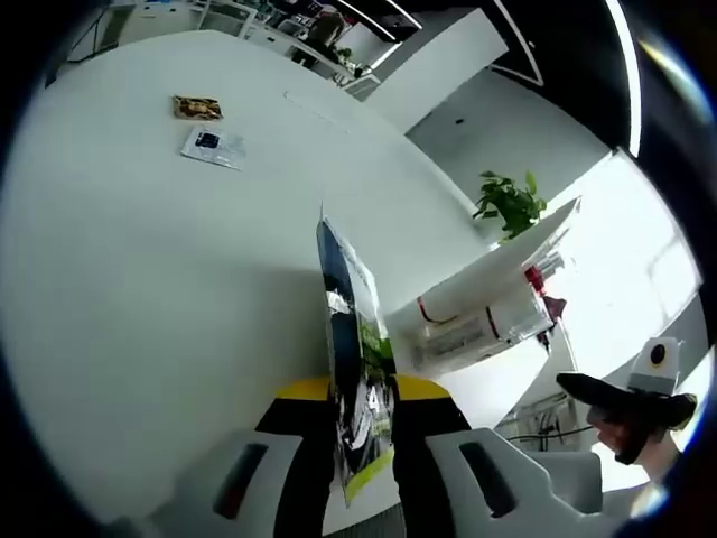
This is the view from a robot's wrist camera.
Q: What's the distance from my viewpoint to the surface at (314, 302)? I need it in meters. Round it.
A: 0.17 m, roughly.
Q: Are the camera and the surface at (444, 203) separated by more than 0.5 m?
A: yes
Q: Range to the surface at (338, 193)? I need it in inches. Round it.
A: Looks like 11 in.
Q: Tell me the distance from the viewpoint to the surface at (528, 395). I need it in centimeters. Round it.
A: It's 157 cm away.
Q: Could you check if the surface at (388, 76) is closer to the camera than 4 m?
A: yes
